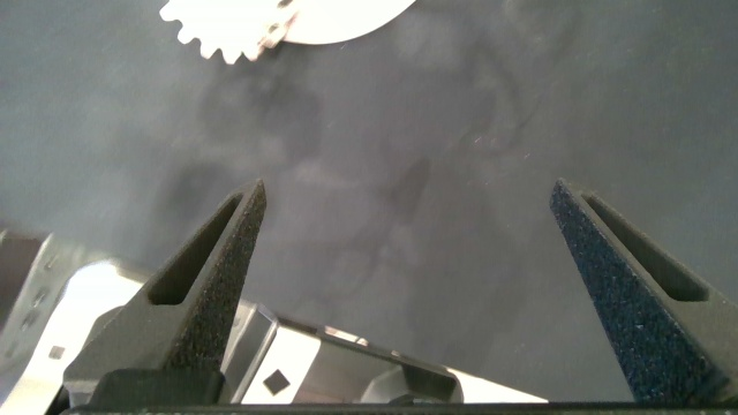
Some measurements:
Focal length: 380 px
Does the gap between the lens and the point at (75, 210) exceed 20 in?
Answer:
no
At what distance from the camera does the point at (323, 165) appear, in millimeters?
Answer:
236 mm from the camera.
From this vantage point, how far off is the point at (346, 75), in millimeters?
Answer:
I'd say 203 mm.
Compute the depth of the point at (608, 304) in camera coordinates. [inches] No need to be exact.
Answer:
Its depth is about 4 in.
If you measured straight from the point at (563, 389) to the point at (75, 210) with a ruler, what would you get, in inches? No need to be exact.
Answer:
19 in or so.
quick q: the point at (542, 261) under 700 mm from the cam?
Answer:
yes
